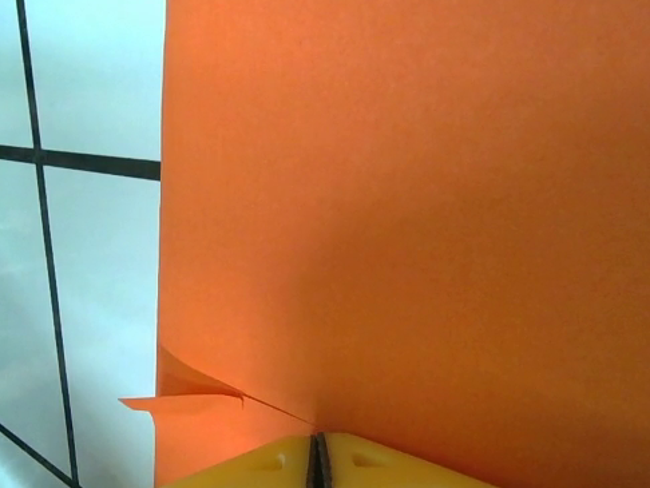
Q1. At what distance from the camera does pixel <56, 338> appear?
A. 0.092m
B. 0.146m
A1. B

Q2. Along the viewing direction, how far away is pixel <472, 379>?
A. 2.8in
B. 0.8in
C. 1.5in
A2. A

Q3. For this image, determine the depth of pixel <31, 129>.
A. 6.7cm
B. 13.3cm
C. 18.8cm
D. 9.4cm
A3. B

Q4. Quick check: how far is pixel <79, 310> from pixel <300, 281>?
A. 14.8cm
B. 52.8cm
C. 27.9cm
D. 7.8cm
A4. D

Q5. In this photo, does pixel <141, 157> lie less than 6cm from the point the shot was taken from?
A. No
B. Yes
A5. A

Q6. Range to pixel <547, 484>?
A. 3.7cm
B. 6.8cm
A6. B

